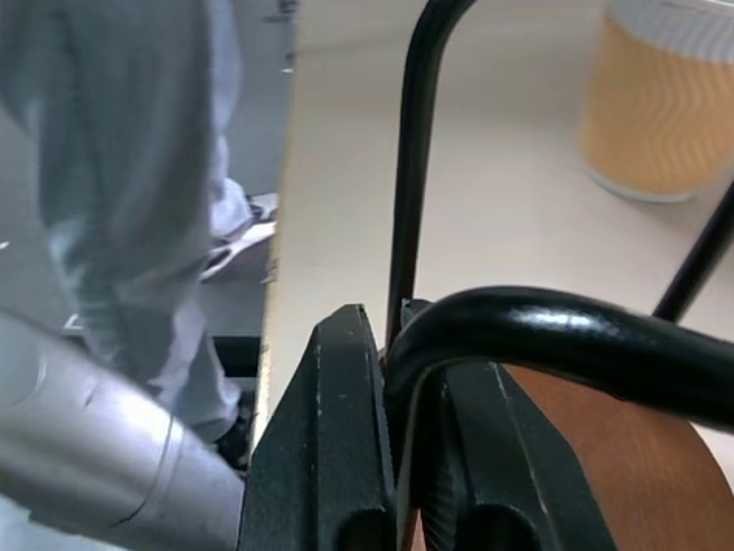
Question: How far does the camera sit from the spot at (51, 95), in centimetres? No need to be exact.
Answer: around 51 centimetres

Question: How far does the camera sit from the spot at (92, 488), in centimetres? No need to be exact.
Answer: around 37 centimetres

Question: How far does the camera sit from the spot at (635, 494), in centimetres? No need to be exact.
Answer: around 16 centimetres

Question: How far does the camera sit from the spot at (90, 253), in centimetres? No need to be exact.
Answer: around 66 centimetres

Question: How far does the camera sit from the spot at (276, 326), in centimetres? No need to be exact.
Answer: around 22 centimetres

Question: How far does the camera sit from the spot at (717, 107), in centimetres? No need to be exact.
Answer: around 20 centimetres

